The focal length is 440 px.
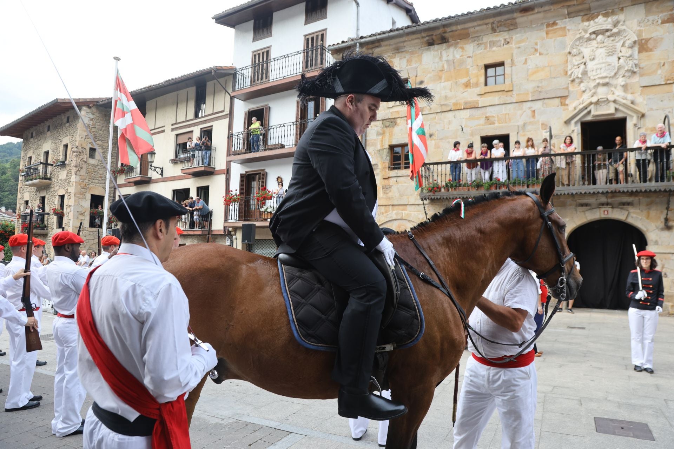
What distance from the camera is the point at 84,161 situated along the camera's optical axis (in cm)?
2809

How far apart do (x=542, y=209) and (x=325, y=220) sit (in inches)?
67.2

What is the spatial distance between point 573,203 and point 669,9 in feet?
22.7

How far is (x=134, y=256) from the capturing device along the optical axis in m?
1.70

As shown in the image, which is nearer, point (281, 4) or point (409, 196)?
point (409, 196)

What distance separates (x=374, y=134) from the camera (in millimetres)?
18625

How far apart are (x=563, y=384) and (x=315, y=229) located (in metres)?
5.57

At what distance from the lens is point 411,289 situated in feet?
8.63

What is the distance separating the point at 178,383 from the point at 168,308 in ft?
0.94

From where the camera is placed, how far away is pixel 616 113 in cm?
1497

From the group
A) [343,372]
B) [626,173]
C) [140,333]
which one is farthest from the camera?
[626,173]

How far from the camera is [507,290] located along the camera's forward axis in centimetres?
326

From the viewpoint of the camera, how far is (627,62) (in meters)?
14.8

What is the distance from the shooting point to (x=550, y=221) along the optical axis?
3.21 metres

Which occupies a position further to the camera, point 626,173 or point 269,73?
point 269,73

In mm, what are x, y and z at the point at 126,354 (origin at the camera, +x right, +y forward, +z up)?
(-793, 1643, -490)

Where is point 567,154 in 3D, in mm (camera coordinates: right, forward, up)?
(7790, 14766, 2356)

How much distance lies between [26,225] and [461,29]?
16328 millimetres

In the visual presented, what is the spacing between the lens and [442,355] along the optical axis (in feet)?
8.79

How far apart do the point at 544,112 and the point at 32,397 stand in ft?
54.7

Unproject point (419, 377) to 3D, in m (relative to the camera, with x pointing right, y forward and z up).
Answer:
(0.50, 2.63, -0.93)

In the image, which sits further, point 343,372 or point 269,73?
point 269,73

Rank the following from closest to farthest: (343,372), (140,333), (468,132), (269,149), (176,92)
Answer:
(140,333), (343,372), (468,132), (269,149), (176,92)
